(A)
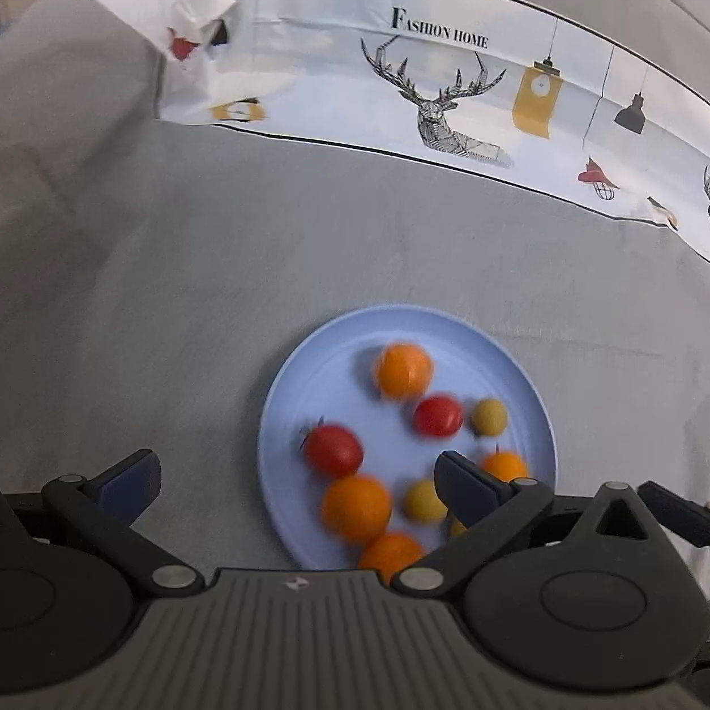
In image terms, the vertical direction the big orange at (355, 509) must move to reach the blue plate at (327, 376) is up.
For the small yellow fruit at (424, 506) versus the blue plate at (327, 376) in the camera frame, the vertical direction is down.
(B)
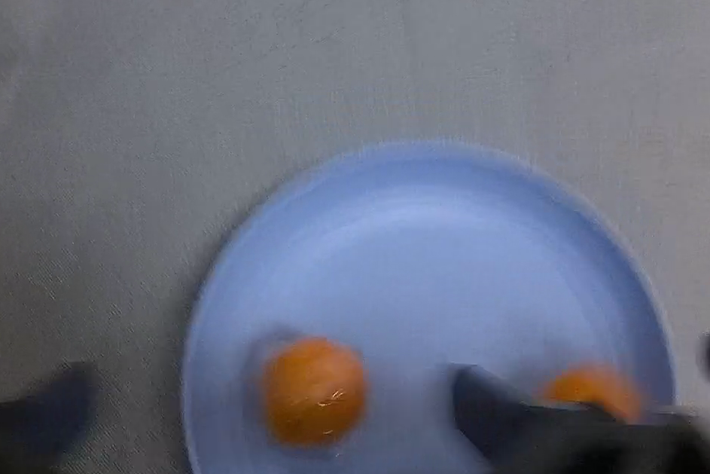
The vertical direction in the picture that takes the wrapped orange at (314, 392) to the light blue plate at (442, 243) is up.
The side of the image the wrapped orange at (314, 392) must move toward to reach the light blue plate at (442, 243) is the right.
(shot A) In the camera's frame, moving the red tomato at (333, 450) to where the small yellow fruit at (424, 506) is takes 0.052 metres right, 0.034 metres down and 0.004 metres back.
